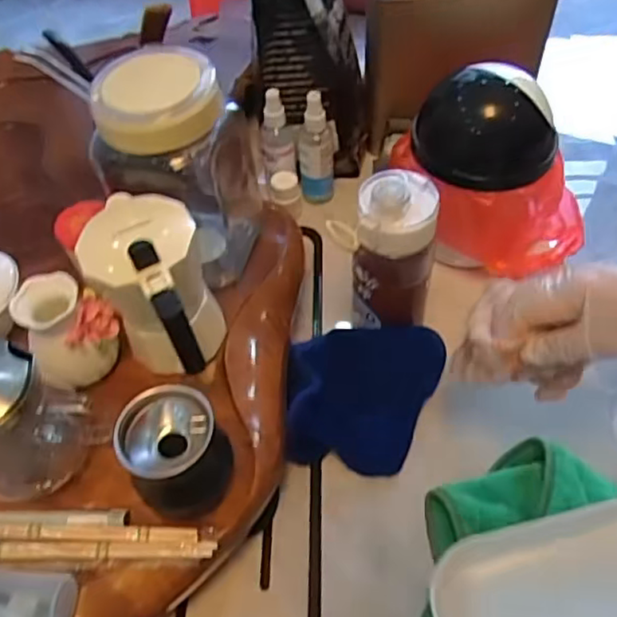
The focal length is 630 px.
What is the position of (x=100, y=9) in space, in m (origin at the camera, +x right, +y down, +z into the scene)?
(-0.669, -0.965, 2.030)

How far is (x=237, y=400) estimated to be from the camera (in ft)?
1.69

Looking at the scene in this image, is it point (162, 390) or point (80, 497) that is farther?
point (80, 497)

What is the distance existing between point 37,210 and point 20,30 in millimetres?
1587

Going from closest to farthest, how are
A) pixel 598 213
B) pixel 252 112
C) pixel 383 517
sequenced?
pixel 383 517
pixel 252 112
pixel 598 213

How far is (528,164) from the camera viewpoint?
0.57 meters

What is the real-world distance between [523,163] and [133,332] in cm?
37.2

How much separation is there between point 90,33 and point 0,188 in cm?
157.3

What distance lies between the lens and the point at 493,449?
1154 millimetres

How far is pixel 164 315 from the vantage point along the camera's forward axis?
1.372ft

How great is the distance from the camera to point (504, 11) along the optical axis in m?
0.64

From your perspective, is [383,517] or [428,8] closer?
[383,517]

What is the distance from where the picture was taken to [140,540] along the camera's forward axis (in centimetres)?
44.5

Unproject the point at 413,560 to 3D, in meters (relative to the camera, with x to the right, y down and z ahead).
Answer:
(0.083, 0.199, 0.496)

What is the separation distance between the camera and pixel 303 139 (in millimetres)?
685

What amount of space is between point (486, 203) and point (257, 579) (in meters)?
0.38

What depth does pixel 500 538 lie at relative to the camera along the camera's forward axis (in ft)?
1.43

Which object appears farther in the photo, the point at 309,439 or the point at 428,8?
the point at 428,8

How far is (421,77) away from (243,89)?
21.8 cm

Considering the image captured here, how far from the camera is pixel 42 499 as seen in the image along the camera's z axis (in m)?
0.47

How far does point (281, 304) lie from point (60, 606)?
0.30 meters

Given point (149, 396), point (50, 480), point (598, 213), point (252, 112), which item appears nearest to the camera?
point (149, 396)

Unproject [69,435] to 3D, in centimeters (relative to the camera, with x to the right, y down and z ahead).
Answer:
(-17.9, 9.5, 47.2)
